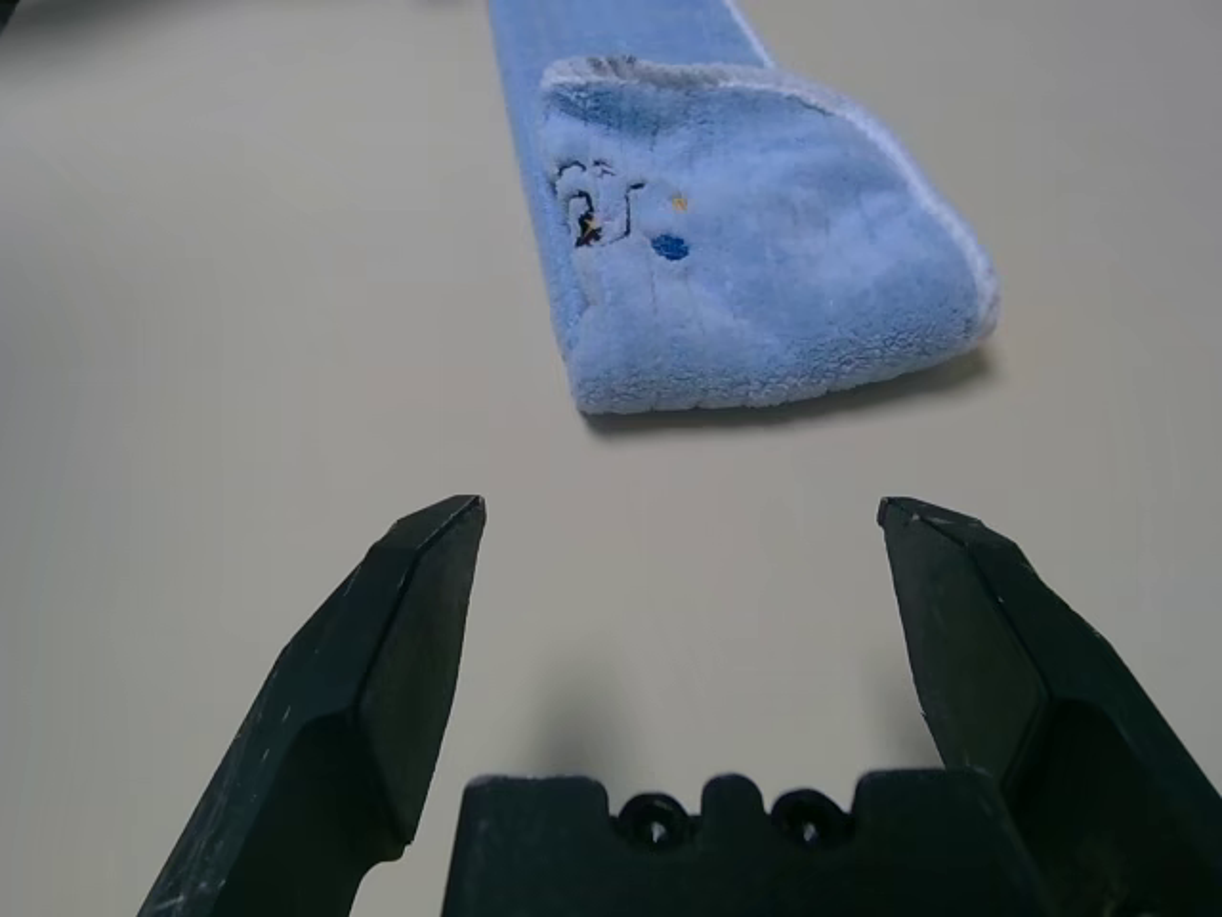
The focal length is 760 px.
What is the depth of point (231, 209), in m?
0.264
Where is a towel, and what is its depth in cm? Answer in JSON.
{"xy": [749, 247], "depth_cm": 21.9}
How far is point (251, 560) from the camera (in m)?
0.180
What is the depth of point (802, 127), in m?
0.245
